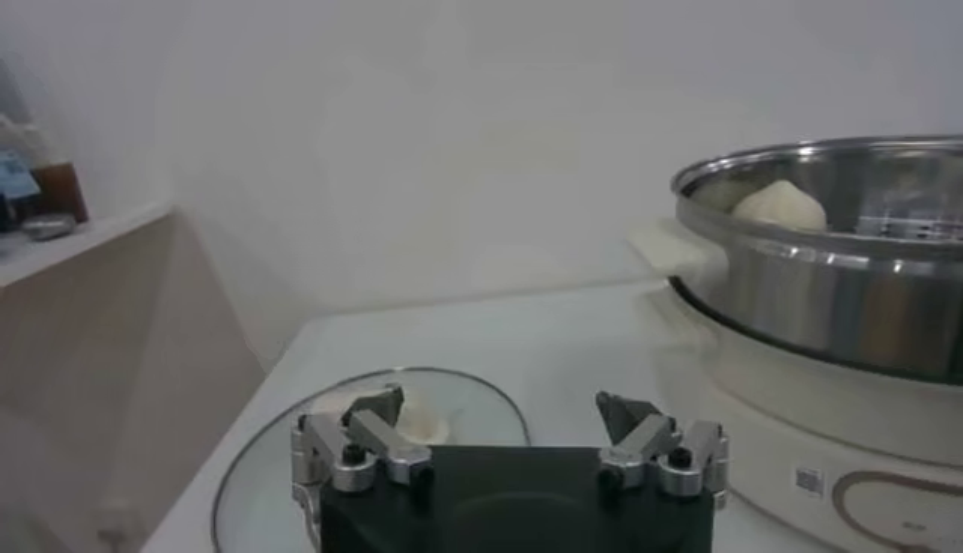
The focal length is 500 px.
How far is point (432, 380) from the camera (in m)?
0.57
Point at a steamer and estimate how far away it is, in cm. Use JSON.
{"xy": [843, 284], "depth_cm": 25.3}
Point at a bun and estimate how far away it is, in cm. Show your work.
Position in the image: (778, 206)
Opposite edges: (747, 196), (823, 212)
Size in the image = sqrt((823 - 747)**2 + (212 - 196)**2) = 78 px
Physical size ~ 6.4 cm
Depth = focal length * physical size / size in the image = 500 * 6.4 / 78 = 41.0 cm
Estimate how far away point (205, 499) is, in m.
0.45
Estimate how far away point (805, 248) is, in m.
0.26
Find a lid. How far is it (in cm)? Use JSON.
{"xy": [482, 413], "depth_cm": 51.1}
